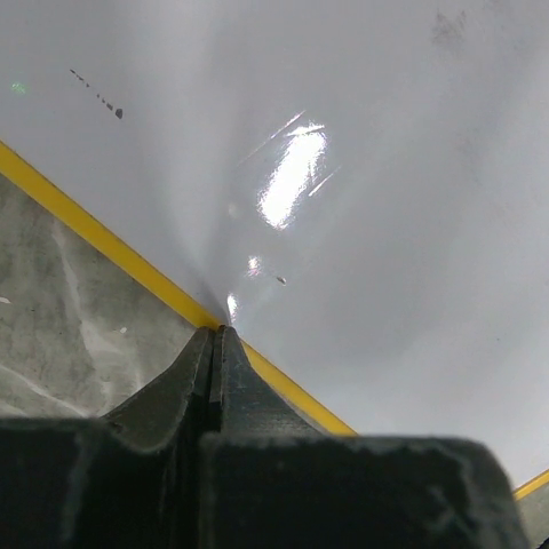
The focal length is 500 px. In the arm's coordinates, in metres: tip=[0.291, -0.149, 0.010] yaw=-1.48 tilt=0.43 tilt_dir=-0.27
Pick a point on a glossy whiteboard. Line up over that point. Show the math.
Glossy whiteboard: at (411, 176)
Spot straight below the gripper: (214, 325)
Gap right in the picture: about 0.055 m
Gap up in the picture: about 0.046 m
Picture right, in the arm's axes = (cos(yaw), sin(yaw)) = (cos(-1.48), sin(-1.48)) = (0.091, -0.996)
Picture up, in the arm's axes = (-sin(yaw), cos(yaw)) = (0.996, 0.091)
Move = gap right * picture right + gap up * picture up = 0.055 * (0.091, -0.996) + 0.046 * (0.996, 0.091) = (0.051, -0.051) m
Target = tip + move = (0.291, -0.149) + (0.051, -0.051) = (0.342, -0.200) m
Length of the move = sqrt(0.051^2 + (-0.051)^2) = 0.072 m
Lined up before the move (within 0.02 m)? 0.072 >= 0.02, so no
